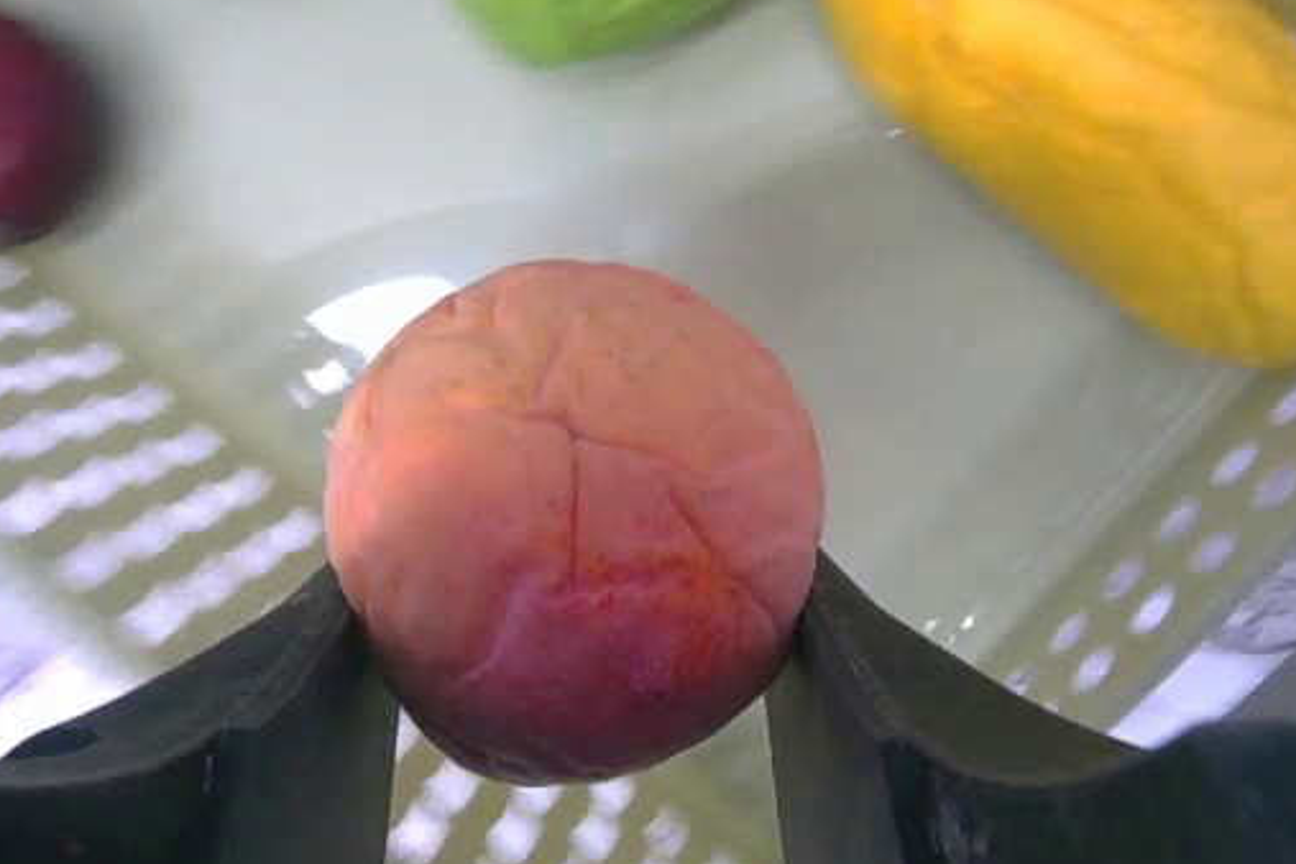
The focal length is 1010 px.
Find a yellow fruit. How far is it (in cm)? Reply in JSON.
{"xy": [1108, 88], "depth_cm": 15.5}
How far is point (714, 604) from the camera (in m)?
0.100
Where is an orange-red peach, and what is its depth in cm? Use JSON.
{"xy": [573, 504], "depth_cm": 9.7}
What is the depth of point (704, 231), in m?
0.214
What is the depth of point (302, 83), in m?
0.222
